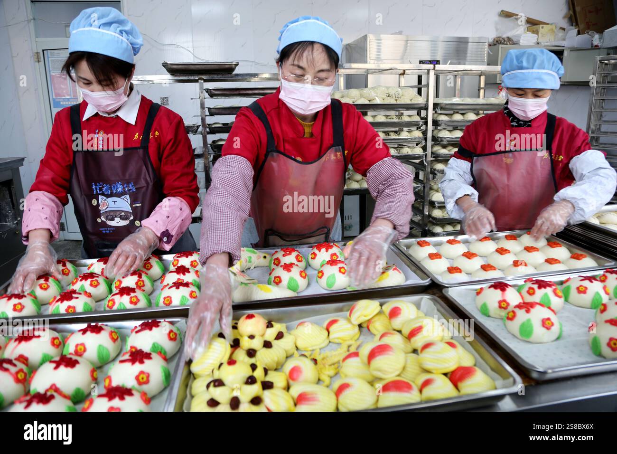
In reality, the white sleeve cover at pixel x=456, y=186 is 0.13 meters wide.
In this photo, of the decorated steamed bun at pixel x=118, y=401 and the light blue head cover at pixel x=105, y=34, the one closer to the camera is the decorated steamed bun.
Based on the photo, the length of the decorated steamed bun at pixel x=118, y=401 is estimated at 0.11 meters.
